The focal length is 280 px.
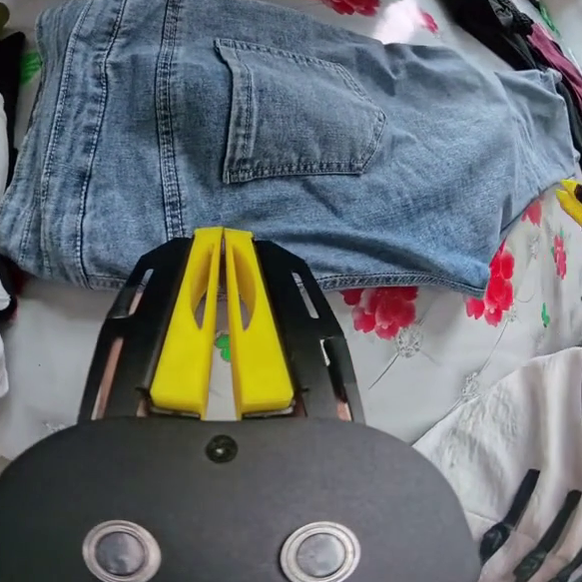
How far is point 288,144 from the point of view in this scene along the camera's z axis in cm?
26.0

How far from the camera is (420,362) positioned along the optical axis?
1.205 feet

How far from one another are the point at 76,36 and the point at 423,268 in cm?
46.3

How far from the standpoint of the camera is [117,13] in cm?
14.8

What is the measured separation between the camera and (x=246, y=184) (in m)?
0.267

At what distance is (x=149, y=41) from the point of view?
18.0cm

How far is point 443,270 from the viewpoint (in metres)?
0.328

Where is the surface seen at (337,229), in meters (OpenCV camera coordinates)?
(0.052, -0.065, 0.298)

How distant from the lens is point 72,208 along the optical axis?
18.4cm

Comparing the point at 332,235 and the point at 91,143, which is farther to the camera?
the point at 332,235

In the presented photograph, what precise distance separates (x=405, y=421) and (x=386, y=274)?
0.208 m

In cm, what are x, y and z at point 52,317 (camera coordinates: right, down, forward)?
(-24.0, 4.1, 22.2)

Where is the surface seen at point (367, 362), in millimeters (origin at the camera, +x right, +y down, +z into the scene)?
(94, 87, 338)

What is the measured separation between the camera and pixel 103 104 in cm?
17.7

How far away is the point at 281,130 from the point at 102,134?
176 mm

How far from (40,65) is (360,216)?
47.8cm

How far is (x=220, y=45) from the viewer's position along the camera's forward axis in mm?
217

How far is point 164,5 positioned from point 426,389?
0.573 m

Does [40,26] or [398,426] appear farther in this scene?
[398,426]

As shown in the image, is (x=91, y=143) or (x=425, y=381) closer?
(x=91, y=143)

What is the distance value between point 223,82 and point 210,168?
87mm
